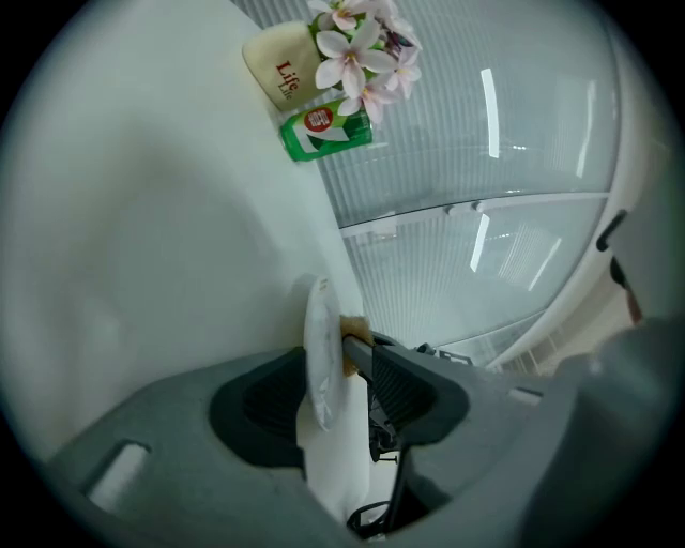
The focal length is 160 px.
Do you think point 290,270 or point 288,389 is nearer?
point 288,389

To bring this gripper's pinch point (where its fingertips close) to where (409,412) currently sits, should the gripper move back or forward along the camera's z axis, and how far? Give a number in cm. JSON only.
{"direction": "back", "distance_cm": 5.4}

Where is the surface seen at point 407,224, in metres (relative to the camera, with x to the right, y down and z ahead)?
(0.194, -0.137, 0.450)

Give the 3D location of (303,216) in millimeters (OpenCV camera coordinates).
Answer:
(-50, -69, 199)

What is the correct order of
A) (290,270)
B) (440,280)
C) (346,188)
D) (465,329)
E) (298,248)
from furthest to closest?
(465,329)
(440,280)
(346,188)
(298,248)
(290,270)

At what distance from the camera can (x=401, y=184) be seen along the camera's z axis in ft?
1.273

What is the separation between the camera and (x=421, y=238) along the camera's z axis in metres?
0.479

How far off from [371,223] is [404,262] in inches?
7.84

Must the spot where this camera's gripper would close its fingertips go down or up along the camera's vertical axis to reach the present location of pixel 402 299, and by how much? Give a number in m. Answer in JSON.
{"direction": "down", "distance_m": 0.076}

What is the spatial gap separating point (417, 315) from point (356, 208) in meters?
0.634

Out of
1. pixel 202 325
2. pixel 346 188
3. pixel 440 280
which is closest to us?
pixel 202 325

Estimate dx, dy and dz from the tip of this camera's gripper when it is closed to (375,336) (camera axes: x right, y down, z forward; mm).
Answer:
(48, 59, 147)

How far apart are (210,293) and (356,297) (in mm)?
457

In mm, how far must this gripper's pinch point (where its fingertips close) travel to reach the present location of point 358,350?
107

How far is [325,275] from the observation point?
0.804ft

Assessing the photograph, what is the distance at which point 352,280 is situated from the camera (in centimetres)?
46.9

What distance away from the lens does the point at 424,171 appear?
36.0cm

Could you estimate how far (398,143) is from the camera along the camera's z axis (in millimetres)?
321

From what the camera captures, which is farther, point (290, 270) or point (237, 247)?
point (290, 270)

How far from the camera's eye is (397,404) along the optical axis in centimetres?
6.6

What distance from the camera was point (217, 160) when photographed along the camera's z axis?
74 millimetres

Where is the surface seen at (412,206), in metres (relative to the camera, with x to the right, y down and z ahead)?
(0.202, -0.184, 0.422)

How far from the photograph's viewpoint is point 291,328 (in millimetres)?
129

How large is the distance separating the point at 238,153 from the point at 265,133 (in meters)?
0.067

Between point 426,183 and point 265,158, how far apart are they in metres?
0.415

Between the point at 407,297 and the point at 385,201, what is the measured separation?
0.432 m

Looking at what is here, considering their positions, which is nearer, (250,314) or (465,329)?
(250,314)
